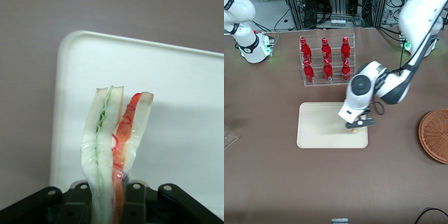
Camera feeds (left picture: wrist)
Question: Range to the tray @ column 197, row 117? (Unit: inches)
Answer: 10.5

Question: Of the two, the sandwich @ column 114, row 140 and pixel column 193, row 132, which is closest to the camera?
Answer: sandwich @ column 114, row 140

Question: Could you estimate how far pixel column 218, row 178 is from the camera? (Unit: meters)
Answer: 0.285

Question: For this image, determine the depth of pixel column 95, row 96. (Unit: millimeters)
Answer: 155

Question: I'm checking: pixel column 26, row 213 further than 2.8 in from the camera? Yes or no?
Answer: yes

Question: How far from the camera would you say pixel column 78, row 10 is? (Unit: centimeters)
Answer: 24.5

